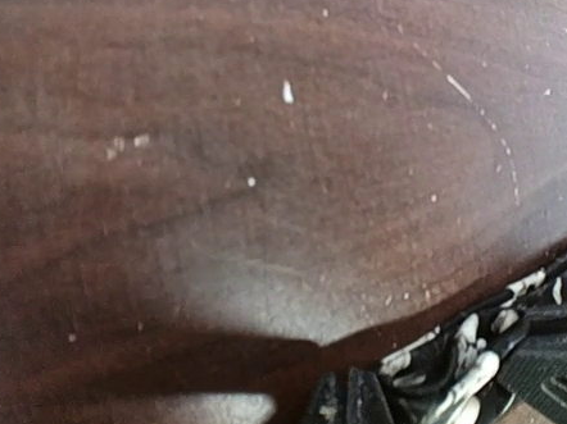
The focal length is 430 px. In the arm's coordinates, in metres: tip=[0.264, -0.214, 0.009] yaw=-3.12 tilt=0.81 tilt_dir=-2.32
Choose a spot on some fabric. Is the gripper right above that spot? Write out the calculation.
Fabric: at (445, 399)
Going straight down, the gripper lands at: (335, 383)
Gap right in the picture ≈ 0.016 m
Gap up in the picture ≈ -0.001 m
Picture right, in the arm's axes = (cos(yaw), sin(yaw)) = (cos(-3.12), sin(-3.12)) = (-1.000, -0.022)
Picture up, in the arm's axes = (-sin(yaw), cos(yaw)) = (0.022, -1.000)
Move = gap right * picture right + gap up * picture up = 0.016 * (-1.000, -0.022) + (-0.001) * (0.022, -1.000) = (-0.016, 0.001) m
Goal = tip + move = (0.264, -0.214) + (-0.016, 0.001) = (0.248, -0.213) m
Distance to move = sqrt((-0.016)^2 + 0.001^2) = 0.016 m
Lined up (within 0.02 m)? 0.016 < 0.02, so yes
